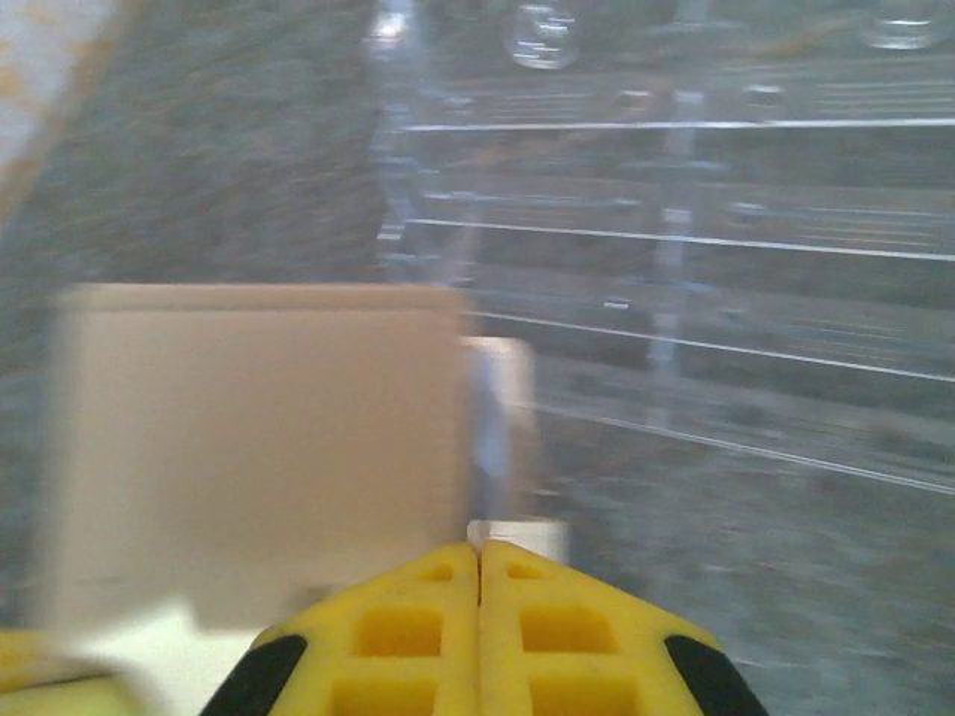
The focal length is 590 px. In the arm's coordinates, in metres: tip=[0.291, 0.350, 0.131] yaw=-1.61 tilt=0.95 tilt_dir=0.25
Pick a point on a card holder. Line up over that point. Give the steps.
Card holder: pixel (254, 448)
Spot straight below the gripper: (615, 600)
Gap right in the picture ≈ -0.026 m
Gap up in the picture ≈ 0.016 m
Picture right, in the arm's axes = (cos(yaw), sin(yaw)) = (cos(-1.61), sin(-1.61)) = (-0.039, -0.999)
Picture up, in the arm's axes = (-sin(yaw), cos(yaw)) = (0.999, -0.039)
Move = gap right × picture right + gap up × picture up = -0.026 × (-0.039, -0.999) + 0.016 × (0.999, -0.039) = (0.017, 0.025) m
Target = tip + move = (0.291, 0.350) + (0.017, 0.025) = (0.308, 0.375) m
Length of the move = √(0.017² + 0.025²) = 0.030 m
Lined up to begin with (within 0.02 m)? 0.030 ≥ 0.02, so no
